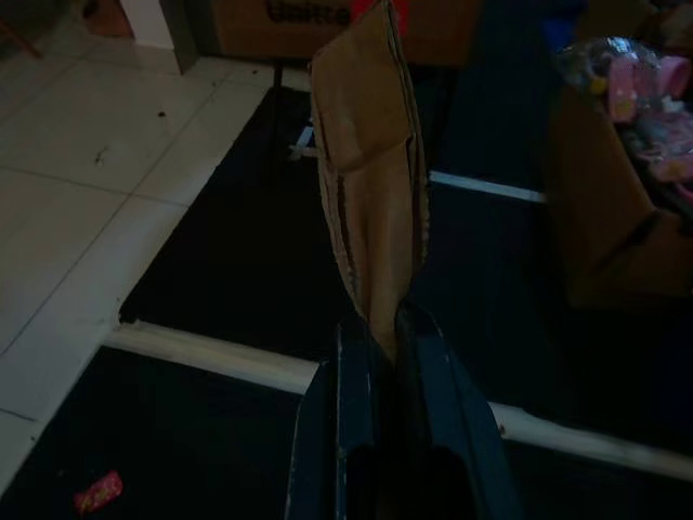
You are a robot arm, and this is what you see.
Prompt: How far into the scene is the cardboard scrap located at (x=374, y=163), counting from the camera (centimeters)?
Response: 11.8

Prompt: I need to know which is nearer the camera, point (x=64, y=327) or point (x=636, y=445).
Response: point (x=636, y=445)

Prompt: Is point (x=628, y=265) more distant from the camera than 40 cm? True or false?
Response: True

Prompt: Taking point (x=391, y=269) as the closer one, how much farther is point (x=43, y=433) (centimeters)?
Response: 67.6

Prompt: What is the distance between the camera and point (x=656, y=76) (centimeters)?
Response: 81.4

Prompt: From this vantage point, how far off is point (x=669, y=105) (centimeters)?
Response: 80.9

